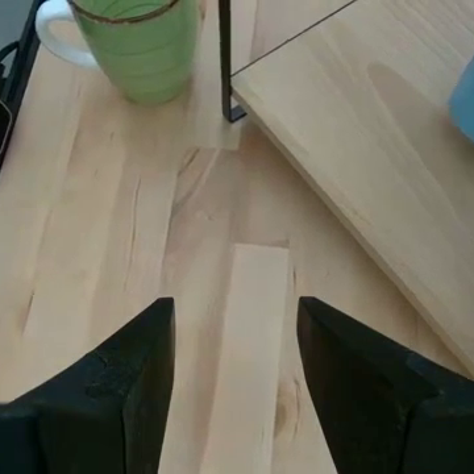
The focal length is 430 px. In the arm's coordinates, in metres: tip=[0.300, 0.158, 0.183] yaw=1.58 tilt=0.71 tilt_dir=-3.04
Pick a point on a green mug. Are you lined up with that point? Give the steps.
Green mug: pixel (138, 32)
Spot straight below the gripper: (239, 363)
Gap right in the picture ≈ -0.058 m
Gap up in the picture ≈ 0.201 m
Picture right, in the arm's axes = (cos(yaw), sin(yaw)) = (cos(1.58), sin(1.58)) = (-0.009, 1.000)
Picture up, in the arm's axes = (-sin(yaw), cos(yaw)) = (-1.000, -0.009)
Move = gap right · picture right + gap up · picture up = -0.058 · (-0.009, 1.000) + 0.201 · (-1.000, -0.009) = (-0.200, -0.060) m
New position = tip + move = (0.300, 0.158) + (-0.200, -0.060) = (0.100, 0.098) m
Distance to move = √((-0.200)² + (-0.060)²) = 0.209 m
Lined up (within 0.02 m)? 0.209 ≥ 0.02, so no
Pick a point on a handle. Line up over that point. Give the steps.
Handle: pixel (65, 53)
Spot straight below the gripper: (239, 363)
Gap right in the picture ≈ -0.128 m
Gap up in the picture ≈ 0.230 m
Picture right, in the arm's axes = (cos(yaw), sin(yaw)) = (cos(1.58), sin(1.58)) = (-0.009, 1.000)
Picture up, in the arm's axes = (-sin(yaw), cos(yaw)) = (-1.000, -0.009)
Move = gap right · picture right + gap up · picture up = -0.128 · (-0.009, 1.000) + 0.230 · (-1.000, -0.009) = (-0.229, -0.130) m
New position = tip + move = (0.300, 0.158) + (-0.229, -0.130) = (0.071, 0.028) m
Distance to move = √((-0.229)² + (-0.130)²) = 0.263 m
Lined up already (within 0.02 m)? 0.263 ≥ 0.02, so no
